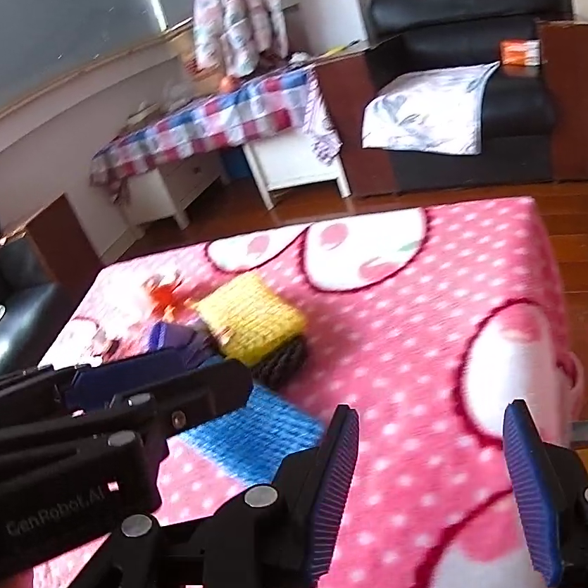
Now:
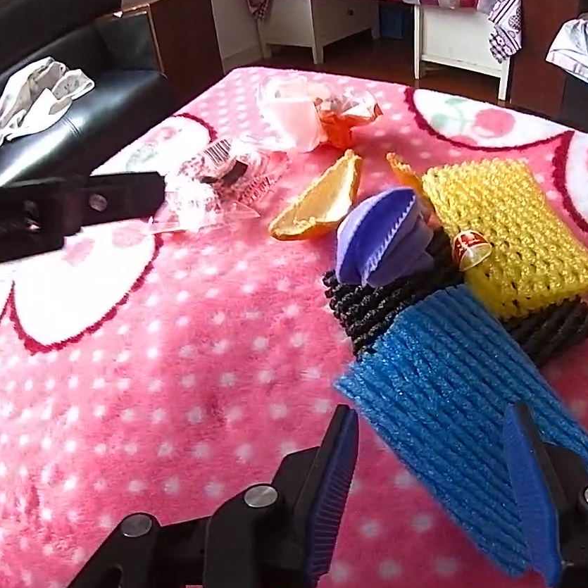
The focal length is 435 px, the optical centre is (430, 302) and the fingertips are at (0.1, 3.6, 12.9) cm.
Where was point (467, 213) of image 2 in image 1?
[223, 317]
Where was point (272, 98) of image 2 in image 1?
[123, 289]
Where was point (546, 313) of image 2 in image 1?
[272, 355]
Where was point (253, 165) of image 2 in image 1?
[123, 338]
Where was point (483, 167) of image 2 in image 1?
[233, 284]
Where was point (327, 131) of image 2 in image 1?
[156, 299]
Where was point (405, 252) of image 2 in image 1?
[181, 353]
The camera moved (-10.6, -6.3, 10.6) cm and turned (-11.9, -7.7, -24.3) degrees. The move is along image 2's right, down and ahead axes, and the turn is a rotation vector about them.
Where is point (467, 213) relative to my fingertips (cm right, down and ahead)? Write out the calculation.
In image 1: (223, 317)
Lens distortion: too large to triangulate
Depth ≈ 18.6 cm
Right of the camera = (x - centre x) * depth / focal length = (467 - 430) * 18.6 / 435 = 1.6 cm
Down from the camera = (y - centre y) * depth / focal length = (213 - 302) * 18.6 / 435 = -3.8 cm
Offset = (right, down, depth) - fingertips = (1.6, -3.8, 18.6) - (0.1, 3.6, 12.9) = (1.5, -7.4, 5.7) cm
Between the fingers? no
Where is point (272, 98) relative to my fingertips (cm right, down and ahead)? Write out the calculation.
In image 1: (123, 289)
Lens distortion: too large to triangulate
Depth ≈ 23.6 cm
Right of the camera ≈ -9.8 cm
Down from the camera ≈ -12.6 cm
Offset = (right, down, depth) - fingertips = (-9.8, -12.6, 23.6) - (0.1, 3.6, 12.9) = (-9.9, -16.2, 10.7) cm
Between the fingers? no
